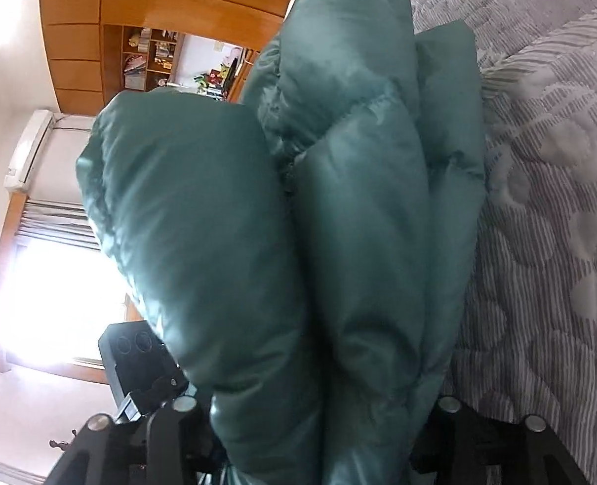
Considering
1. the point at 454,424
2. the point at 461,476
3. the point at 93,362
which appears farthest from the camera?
the point at 93,362

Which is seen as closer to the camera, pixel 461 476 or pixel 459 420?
pixel 461 476

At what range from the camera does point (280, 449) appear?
0.07 m

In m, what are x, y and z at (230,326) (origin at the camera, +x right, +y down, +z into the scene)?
(-0.017, 0.020, 0.071)

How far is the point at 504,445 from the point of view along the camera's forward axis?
0.195 ft

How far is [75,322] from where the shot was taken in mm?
2096

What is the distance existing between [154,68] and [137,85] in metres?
0.37

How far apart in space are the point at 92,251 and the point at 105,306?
20.49 inches

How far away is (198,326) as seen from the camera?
0.230ft

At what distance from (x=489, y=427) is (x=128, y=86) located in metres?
3.79

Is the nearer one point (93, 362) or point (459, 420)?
point (459, 420)

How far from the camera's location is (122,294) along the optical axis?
2.41 m

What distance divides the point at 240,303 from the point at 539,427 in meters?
0.10

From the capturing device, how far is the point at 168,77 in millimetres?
2739

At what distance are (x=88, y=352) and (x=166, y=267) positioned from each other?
291.2 centimetres

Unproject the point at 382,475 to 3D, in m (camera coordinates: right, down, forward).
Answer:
(0.022, 0.063, 0.061)

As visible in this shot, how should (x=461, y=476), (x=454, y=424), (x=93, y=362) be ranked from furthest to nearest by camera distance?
(x=93, y=362) > (x=454, y=424) > (x=461, y=476)

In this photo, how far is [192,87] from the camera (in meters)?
2.92

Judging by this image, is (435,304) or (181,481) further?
(435,304)

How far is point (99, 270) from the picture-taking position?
7.616 ft

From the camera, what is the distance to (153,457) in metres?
0.06

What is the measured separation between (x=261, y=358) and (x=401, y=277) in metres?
0.04

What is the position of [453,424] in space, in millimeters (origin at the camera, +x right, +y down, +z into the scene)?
(47, 55, 70)
